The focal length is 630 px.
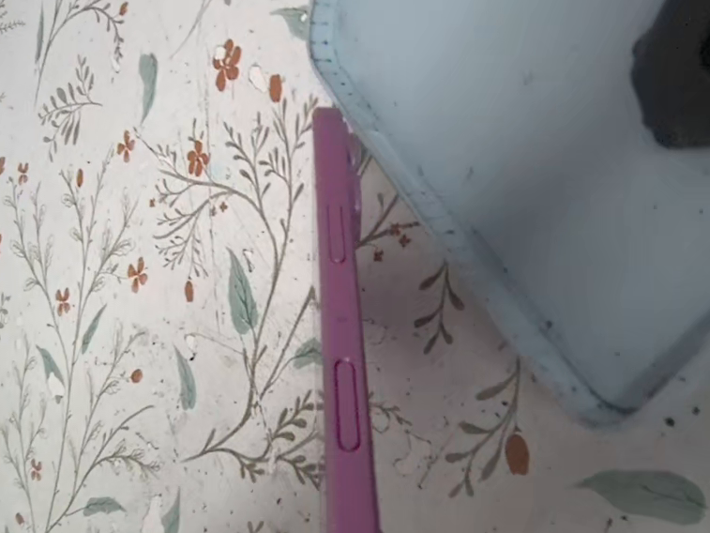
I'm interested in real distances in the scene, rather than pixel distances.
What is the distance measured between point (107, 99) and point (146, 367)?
11.9cm

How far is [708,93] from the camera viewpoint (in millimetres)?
100

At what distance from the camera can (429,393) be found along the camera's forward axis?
0.622 ft

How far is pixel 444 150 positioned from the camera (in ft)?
0.540

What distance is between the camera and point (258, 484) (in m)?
0.232

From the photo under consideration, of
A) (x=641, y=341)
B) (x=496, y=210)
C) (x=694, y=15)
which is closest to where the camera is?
(x=694, y=15)

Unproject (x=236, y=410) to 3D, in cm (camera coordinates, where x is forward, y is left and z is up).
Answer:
(24.1, 4.6, -5.3)

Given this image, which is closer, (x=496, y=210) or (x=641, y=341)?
(x=641, y=341)

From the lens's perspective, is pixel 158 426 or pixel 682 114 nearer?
pixel 682 114

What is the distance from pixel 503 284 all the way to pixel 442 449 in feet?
0.201

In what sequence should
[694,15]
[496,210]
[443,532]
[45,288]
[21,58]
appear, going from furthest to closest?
[21,58] → [45,288] → [443,532] → [496,210] → [694,15]

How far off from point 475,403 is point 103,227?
20.2cm

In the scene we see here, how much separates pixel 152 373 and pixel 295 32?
0.144 metres

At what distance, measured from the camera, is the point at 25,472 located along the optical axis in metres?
0.337

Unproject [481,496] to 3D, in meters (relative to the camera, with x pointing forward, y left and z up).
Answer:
(0.177, -0.037, -0.063)

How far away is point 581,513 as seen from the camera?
6.30 inches

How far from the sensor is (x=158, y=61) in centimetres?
28.5

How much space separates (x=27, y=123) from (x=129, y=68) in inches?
3.62

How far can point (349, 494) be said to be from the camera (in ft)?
0.341

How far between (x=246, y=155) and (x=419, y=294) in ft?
0.307

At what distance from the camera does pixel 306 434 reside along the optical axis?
0.219 metres

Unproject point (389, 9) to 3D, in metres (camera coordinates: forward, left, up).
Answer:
(0.180, -0.009, 0.064)

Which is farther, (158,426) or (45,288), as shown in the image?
(45,288)
